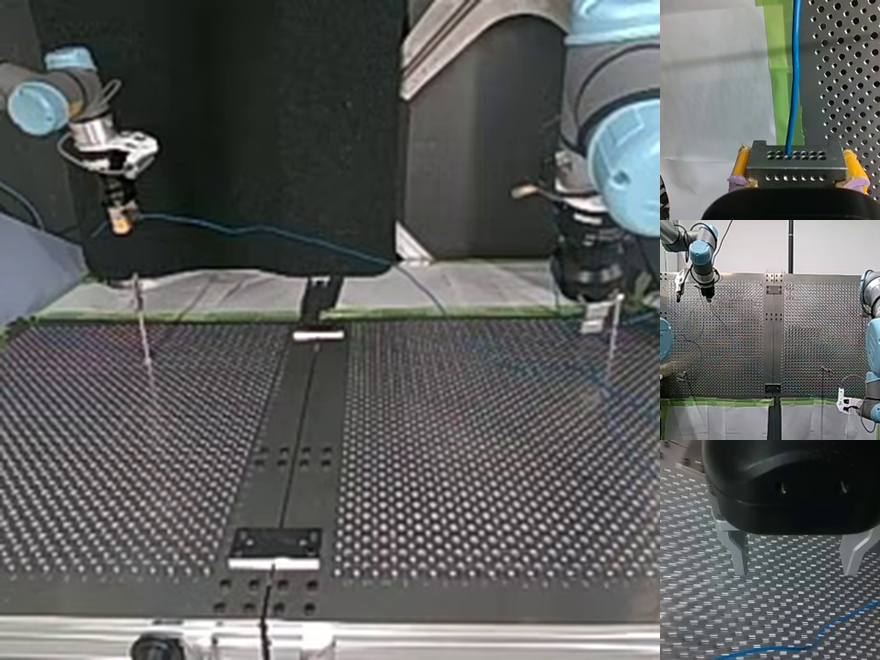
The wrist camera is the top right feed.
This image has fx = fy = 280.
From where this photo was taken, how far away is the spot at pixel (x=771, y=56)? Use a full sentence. The depth of the spot at pixel (x=771, y=56) is 381 mm.
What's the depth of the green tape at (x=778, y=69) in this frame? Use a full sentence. Looking through the camera, the green tape at (x=778, y=69) is about 383 mm away.
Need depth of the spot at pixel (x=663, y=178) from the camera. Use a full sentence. The distance from the camera to the spot at pixel (x=663, y=178) is 571 mm.
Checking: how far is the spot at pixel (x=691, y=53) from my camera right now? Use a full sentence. Looking through the camera, the spot at pixel (x=691, y=53) is about 433 mm away.
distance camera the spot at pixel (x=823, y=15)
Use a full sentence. The distance between the lens and the spot at pixel (x=823, y=15) is 340 mm.
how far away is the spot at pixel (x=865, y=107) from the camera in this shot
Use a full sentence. The spot at pixel (x=865, y=107) is at a depth of 356 mm.
